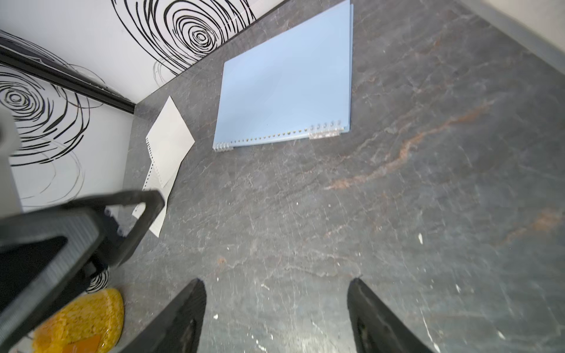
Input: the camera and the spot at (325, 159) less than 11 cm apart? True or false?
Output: False
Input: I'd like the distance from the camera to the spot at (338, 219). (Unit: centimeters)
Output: About 24.7 cm
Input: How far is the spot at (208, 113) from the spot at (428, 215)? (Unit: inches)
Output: About 16.6 in
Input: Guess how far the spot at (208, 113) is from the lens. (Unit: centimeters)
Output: About 43.9 cm
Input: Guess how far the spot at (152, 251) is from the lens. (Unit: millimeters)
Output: About 470 mm
